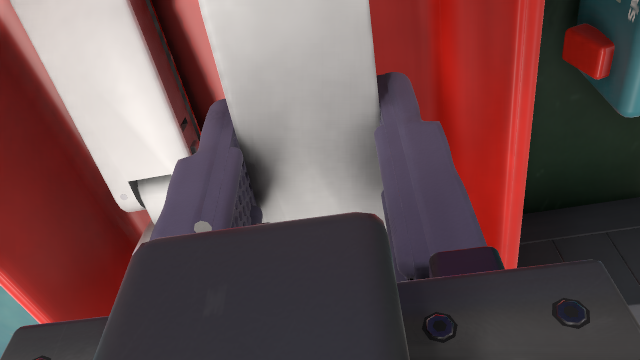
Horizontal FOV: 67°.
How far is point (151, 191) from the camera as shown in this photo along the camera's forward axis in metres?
0.216

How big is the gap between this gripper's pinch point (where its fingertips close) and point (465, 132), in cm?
7.3

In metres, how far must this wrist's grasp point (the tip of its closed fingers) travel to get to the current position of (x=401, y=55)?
0.074

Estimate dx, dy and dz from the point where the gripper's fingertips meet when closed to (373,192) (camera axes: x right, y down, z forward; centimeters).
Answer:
(1.8, 2.3, -1.2)

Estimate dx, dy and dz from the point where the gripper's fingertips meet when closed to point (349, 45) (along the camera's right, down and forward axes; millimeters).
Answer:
(9, -15, -36)

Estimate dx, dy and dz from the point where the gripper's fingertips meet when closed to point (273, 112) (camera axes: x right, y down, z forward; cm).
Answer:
(-1.1, 0.0, -2.6)

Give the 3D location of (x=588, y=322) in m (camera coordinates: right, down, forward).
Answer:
(0.036, 0.019, 0.064)

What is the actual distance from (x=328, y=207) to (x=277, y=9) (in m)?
0.061

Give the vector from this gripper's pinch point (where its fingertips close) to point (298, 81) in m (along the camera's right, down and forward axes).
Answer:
(-0.004, -0.007, -0.031)

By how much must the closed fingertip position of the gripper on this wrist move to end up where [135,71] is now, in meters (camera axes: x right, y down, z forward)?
(-0.068, -0.022, 0.025)

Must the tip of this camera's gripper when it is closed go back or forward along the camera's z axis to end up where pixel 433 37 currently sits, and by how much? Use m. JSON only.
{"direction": "forward", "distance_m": 0.043}

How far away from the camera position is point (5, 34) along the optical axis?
20.0cm

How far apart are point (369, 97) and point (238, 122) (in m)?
0.037

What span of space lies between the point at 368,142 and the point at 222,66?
0.147ft

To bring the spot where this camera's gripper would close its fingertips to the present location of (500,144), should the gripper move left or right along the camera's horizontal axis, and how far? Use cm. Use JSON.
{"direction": "right", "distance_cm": 6.4}

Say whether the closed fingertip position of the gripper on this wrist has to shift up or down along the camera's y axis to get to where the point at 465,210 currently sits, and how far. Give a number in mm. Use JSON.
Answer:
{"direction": "down", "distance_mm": 25}

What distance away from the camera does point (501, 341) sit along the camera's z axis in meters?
0.064

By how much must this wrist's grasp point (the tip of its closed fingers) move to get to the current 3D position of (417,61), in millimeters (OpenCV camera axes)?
(45, -34, 55)

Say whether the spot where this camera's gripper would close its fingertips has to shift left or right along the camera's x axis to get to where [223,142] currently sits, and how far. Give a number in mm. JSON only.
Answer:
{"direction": "left", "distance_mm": 24}

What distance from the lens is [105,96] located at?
188 mm
